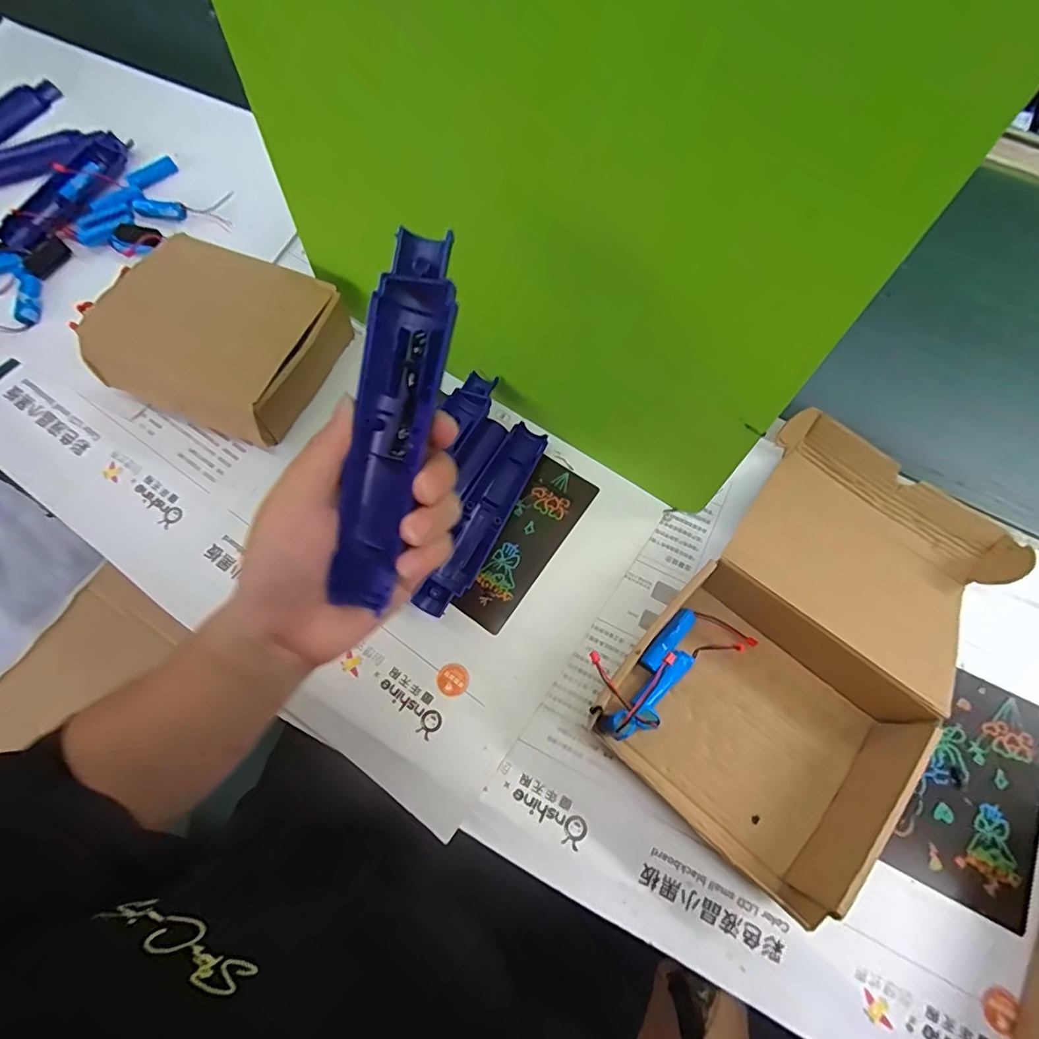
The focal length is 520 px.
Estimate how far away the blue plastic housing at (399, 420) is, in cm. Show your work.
Endpoints: (428, 238), (349, 605)
True span ≈ 17.1 cm
Apparent span = √((428 − 349)² + (605 − 238)²) = 375 px
Depth = focal length × true span / apparent span = 520 × 17.1 / 375 = 23.7 cm
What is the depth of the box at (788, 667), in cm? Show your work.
Endpoints: (927, 484), (702, 838)
True span ≈ 29.3 cm
Apparent span = √((927 − 702)² + (838 − 484)²) = 419 px
Depth = focal length × true span / apparent span = 520 × 29.3 / 419 = 36.4 cm
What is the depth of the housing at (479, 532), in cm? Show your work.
Endpoints: (531, 430), (428, 615)
True span ≈ 16.8 cm
Apparent span = √((531 − 428)² + (615 − 430)²) = 212 px
Depth = focal length × true span / apparent span = 520 × 16.8 / 212 = 41.2 cm
